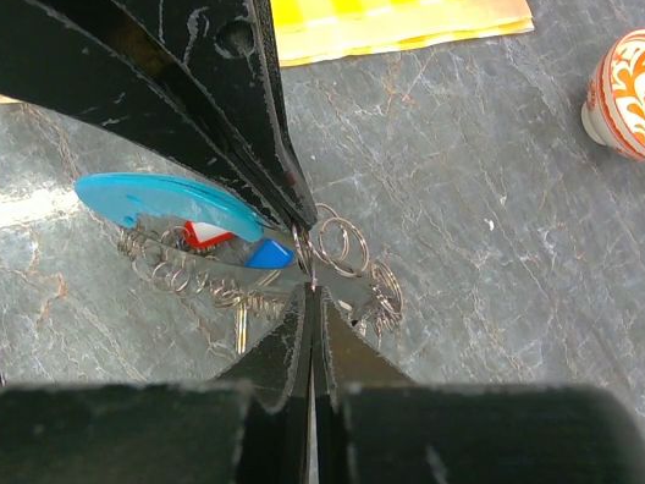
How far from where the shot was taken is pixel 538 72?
425mm

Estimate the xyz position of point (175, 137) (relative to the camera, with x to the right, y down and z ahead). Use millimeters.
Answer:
(-32, -23, 104)

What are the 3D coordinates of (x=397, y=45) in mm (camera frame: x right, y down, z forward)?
(60, -157, 379)

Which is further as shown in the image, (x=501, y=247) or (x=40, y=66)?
(x=501, y=247)

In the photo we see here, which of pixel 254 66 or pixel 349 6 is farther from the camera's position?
pixel 349 6

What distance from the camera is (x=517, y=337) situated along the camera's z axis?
37.5cm

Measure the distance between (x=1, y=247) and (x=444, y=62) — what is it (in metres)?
0.347

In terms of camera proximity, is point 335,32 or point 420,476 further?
point 335,32

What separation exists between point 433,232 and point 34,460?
351 millimetres

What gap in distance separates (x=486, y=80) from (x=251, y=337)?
0.290 meters

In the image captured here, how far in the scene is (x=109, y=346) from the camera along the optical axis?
0.935ft

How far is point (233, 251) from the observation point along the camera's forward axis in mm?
310

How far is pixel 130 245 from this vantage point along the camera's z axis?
0.294 m

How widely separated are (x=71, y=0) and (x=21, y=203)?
0.257m

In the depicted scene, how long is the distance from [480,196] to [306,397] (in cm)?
34.4

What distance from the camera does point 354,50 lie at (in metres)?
0.364

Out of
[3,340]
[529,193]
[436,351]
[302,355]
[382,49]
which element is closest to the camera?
[302,355]

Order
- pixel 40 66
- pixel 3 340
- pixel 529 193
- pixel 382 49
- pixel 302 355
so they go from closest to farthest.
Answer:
pixel 40 66 → pixel 302 355 → pixel 3 340 → pixel 382 49 → pixel 529 193

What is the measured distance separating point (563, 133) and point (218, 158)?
400 millimetres

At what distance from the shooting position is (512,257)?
385 millimetres

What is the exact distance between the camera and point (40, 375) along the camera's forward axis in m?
0.272

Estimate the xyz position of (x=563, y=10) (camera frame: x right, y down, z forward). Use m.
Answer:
(0.230, -0.221, 0.448)

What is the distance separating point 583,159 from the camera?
426 millimetres
